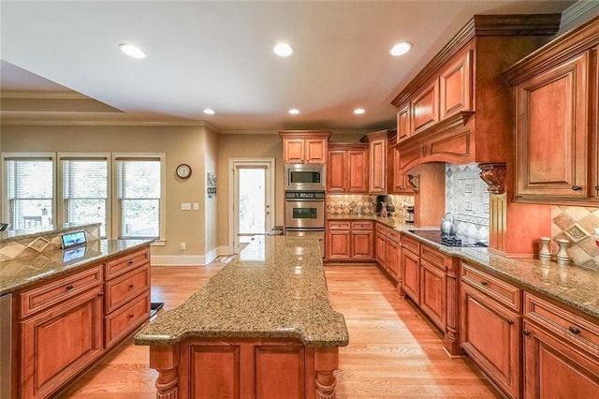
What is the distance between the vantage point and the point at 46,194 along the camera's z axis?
4.82 metres

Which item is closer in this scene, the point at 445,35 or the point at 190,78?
the point at 445,35

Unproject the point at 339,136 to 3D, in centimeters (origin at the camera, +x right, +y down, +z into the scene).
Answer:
(88, -140, 573)

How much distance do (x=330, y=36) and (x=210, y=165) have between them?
3766 mm

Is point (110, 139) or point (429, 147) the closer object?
point (429, 147)

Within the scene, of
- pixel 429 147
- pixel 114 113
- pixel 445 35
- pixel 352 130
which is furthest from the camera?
pixel 352 130

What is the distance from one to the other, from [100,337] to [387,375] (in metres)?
2.30

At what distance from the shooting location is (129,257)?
2.45m

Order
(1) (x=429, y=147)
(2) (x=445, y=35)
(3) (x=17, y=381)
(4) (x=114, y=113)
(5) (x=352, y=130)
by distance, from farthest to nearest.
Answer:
(5) (x=352, y=130)
(4) (x=114, y=113)
(1) (x=429, y=147)
(2) (x=445, y=35)
(3) (x=17, y=381)

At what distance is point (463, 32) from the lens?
6.72 ft

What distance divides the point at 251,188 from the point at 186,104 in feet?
7.57

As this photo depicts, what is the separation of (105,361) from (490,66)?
3.95 m

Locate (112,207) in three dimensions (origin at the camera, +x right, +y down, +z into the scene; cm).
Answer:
(-351, 15, 488)

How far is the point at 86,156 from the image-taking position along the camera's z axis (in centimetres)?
484

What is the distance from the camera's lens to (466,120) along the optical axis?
210 cm

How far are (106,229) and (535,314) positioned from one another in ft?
19.8

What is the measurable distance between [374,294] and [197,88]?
358 centimetres

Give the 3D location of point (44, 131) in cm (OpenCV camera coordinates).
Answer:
(-475, -126, 482)

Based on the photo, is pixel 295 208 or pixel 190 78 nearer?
pixel 190 78

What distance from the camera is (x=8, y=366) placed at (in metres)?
1.46

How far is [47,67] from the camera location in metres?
2.67

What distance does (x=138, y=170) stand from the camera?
195 inches

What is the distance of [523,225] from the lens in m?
2.01
